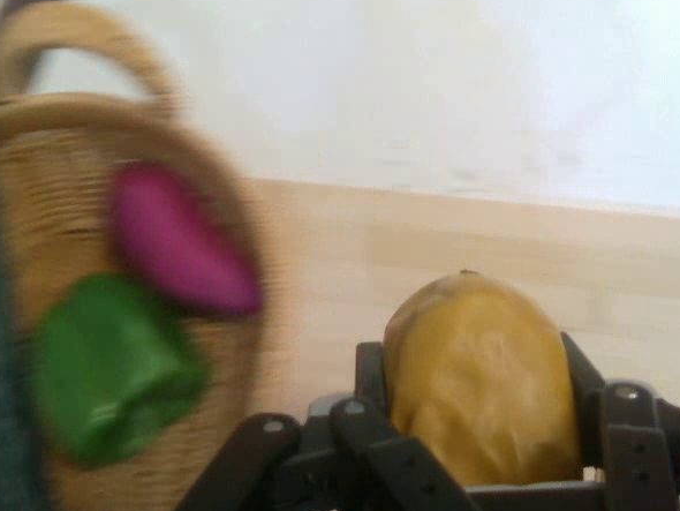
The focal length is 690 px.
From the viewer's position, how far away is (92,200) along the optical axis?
1.254 feet

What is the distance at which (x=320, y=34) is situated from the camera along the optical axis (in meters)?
0.44

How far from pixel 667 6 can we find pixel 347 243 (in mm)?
241

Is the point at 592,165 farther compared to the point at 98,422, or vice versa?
the point at 592,165

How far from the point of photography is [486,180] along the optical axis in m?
0.40

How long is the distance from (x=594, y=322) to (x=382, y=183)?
139mm

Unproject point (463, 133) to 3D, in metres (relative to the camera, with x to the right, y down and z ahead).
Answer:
(0.073, -0.072, 0.414)

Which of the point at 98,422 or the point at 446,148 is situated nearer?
the point at 98,422

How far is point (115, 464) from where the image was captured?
361 millimetres

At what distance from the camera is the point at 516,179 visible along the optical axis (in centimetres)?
40.2

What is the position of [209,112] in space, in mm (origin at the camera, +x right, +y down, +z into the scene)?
(-81, -89, 435)

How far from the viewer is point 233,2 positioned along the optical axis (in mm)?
458

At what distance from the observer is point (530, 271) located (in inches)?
15.12

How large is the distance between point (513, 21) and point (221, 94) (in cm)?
18.6

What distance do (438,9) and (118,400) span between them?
29.9 centimetres

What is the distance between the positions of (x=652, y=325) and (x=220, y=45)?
12.04 inches

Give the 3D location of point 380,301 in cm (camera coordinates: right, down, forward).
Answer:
(2.3, 2.6, 38.6)

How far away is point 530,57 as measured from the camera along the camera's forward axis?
1.394 feet

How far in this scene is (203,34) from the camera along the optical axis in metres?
0.45

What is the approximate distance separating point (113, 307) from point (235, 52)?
0.618ft
